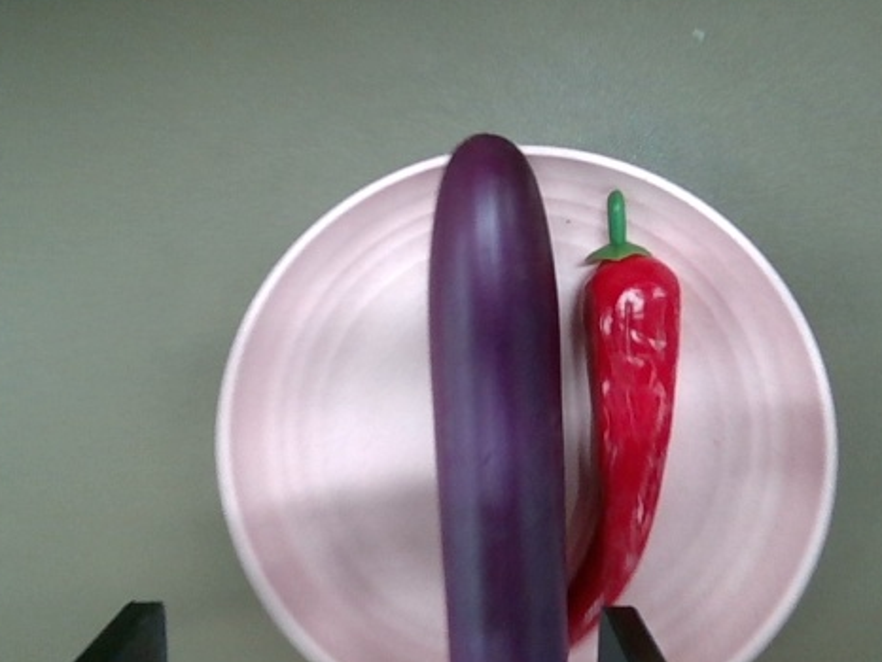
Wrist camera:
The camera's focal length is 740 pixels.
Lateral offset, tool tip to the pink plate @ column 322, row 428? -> 2.9 centimeters to the left
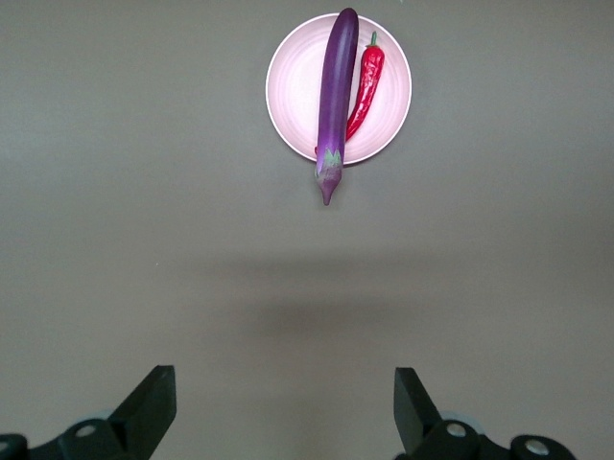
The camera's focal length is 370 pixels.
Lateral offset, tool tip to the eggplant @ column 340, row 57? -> 4.7 centimeters to the right
